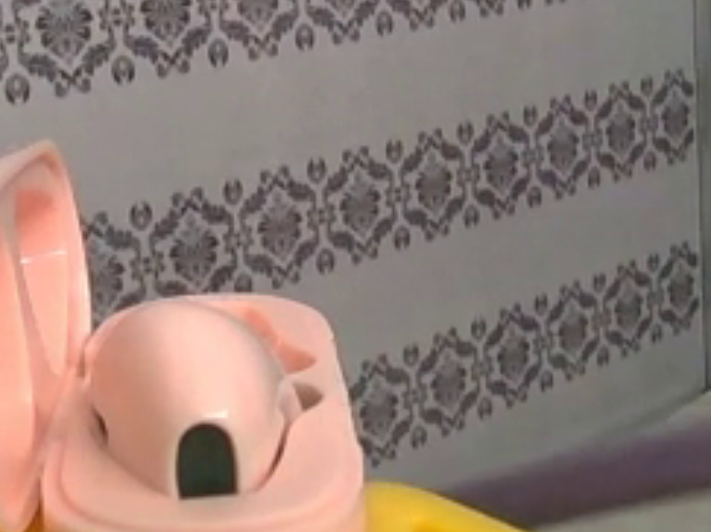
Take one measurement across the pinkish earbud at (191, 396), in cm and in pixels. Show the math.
True size ~ 1.3 cm
Opposite edges: (182, 299), (202, 496)
Size in pixels = sqrt((202 - 182)**2 + (496 - 299)**2) = 198 px
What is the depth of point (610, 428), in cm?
83.6
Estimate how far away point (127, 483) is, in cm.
6.9
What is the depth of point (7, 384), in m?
0.08
